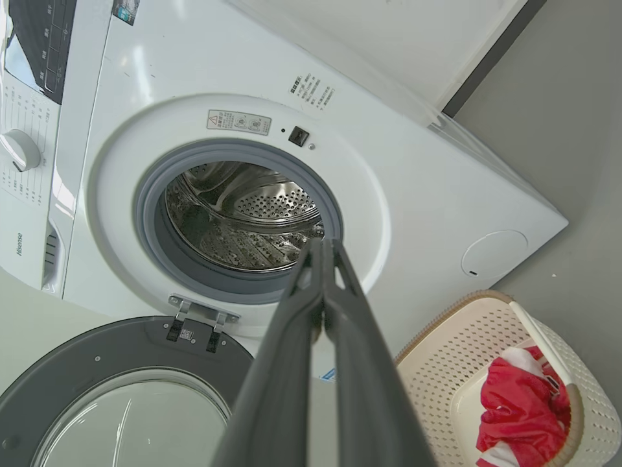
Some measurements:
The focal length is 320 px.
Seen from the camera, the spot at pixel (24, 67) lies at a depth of 39 cm.
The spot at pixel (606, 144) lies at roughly 54 cm from the camera.
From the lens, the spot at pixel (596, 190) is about 52 cm away.
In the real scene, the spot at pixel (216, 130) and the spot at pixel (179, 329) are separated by 38 cm, point to point.
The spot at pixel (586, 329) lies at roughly 46 cm from the camera.
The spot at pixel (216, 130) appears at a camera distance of 43 cm.
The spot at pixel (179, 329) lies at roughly 61 cm from the camera.
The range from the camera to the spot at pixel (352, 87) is 38 cm.
